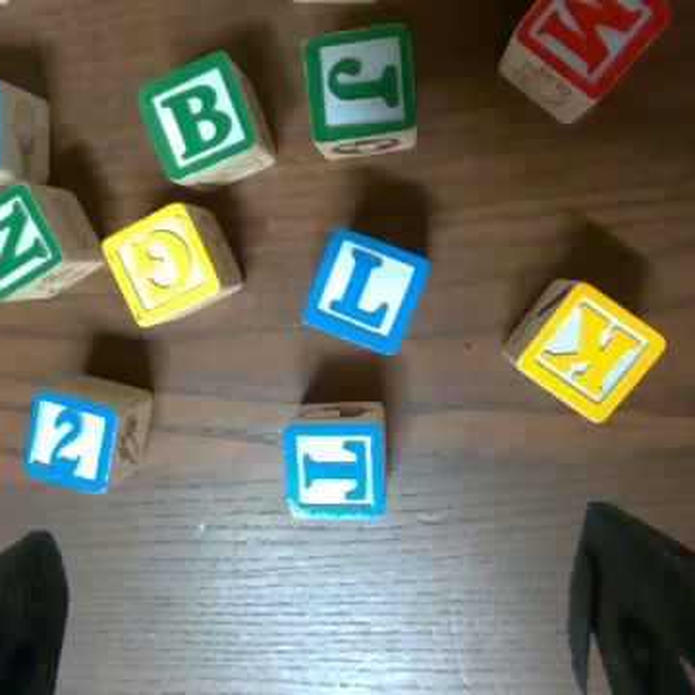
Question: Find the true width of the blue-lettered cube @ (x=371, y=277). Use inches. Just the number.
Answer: 1.2

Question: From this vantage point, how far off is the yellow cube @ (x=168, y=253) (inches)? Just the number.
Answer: 7.6

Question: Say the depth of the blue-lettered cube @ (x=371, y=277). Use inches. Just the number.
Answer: 7.2

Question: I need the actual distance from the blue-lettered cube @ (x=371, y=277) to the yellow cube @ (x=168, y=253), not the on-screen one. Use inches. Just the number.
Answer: 2.4

